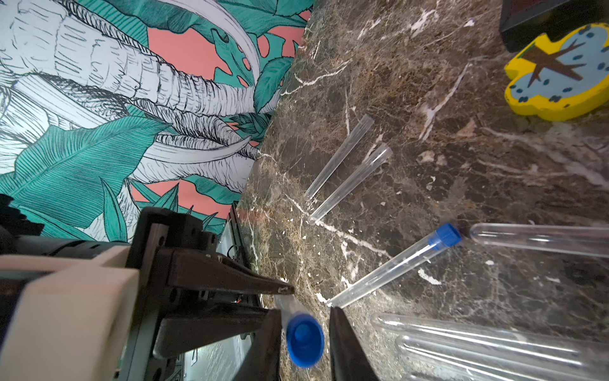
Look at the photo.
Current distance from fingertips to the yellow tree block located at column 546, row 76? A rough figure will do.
20cm
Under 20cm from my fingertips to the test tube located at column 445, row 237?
Yes
